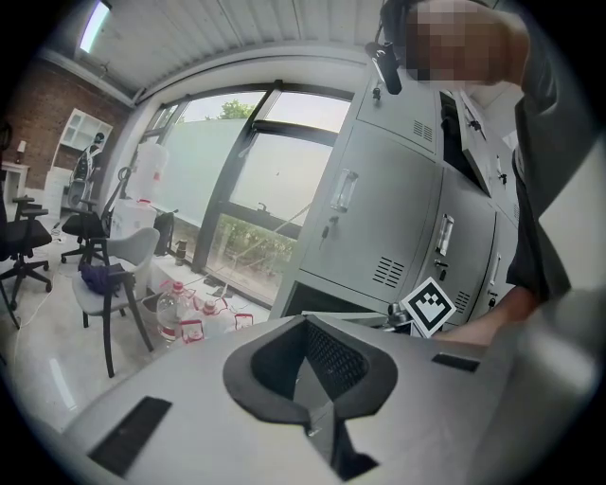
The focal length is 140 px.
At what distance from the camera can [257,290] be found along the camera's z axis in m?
1.150

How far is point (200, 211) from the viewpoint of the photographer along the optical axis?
1206 millimetres

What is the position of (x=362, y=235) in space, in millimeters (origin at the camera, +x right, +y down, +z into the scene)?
(144, -20, 326)

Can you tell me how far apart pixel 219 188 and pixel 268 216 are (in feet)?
1.831

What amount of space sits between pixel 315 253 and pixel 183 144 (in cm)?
228.9

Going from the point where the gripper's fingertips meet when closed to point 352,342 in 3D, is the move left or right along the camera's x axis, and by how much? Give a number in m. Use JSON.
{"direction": "right", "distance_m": 0.020}

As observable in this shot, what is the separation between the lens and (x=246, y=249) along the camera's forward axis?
116.8 centimetres

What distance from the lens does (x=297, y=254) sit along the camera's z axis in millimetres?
347

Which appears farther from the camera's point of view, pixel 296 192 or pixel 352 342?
pixel 296 192

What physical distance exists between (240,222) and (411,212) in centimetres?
118.5

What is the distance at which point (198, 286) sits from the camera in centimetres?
95.6

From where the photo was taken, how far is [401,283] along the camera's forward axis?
1.022 ft

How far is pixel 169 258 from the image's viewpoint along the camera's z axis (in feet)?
3.780

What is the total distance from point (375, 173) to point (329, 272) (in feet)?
0.903

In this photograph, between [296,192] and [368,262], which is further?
[296,192]

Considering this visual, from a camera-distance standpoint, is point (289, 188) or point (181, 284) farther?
point (289, 188)

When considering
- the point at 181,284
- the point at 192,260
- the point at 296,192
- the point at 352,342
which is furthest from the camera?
the point at 192,260

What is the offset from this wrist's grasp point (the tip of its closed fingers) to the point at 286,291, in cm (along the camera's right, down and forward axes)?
(-4.7, 6.7, 24.1)

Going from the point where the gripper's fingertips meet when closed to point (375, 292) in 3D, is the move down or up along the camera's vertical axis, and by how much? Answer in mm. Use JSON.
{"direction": "down", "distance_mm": 66}

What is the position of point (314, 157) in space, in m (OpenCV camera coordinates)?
(0.103, -0.680, 1.023)

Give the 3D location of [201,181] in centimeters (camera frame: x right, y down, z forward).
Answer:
(-102.0, -63.6, 120.9)

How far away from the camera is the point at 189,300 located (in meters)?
0.701

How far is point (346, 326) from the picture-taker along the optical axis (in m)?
0.092

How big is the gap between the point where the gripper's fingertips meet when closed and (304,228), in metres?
0.251

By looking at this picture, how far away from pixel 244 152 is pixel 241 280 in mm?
1166

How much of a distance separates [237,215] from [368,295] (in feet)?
3.805

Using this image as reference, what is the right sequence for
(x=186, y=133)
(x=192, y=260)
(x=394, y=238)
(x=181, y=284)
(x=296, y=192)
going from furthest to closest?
(x=186, y=133), (x=192, y=260), (x=296, y=192), (x=181, y=284), (x=394, y=238)
